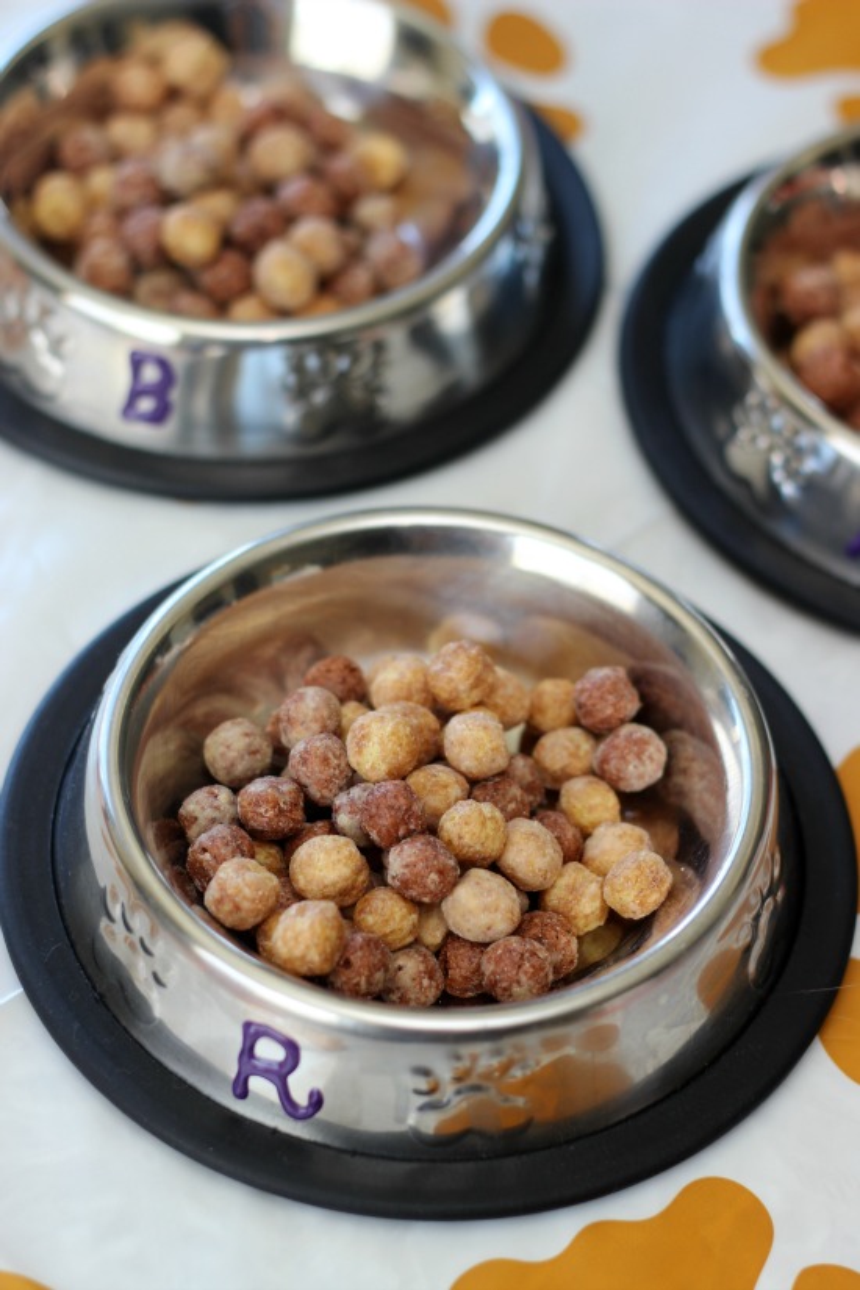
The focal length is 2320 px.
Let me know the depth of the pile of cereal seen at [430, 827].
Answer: ~38.9 centimetres
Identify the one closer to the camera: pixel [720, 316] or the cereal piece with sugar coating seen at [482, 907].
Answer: The cereal piece with sugar coating seen at [482, 907]
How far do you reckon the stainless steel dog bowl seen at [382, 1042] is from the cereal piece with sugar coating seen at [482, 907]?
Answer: ~3.4 centimetres
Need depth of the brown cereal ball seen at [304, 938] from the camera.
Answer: ~36.0 centimetres
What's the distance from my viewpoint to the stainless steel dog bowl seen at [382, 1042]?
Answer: ~34.5 centimetres
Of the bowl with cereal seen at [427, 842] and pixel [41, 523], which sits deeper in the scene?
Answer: Pixel [41, 523]
